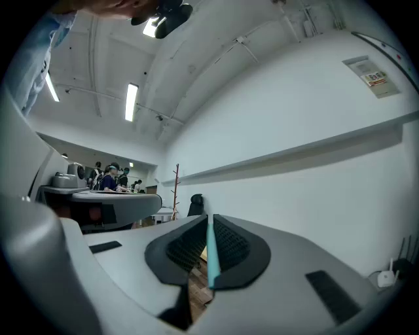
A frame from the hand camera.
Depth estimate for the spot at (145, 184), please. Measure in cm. 645.7 cm
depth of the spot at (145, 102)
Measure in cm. 205.2 cm
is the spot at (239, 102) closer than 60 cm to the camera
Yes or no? no
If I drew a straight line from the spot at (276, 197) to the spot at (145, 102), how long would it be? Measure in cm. 329.9 cm
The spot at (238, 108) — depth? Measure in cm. 120.8 cm
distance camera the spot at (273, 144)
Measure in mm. 776 mm
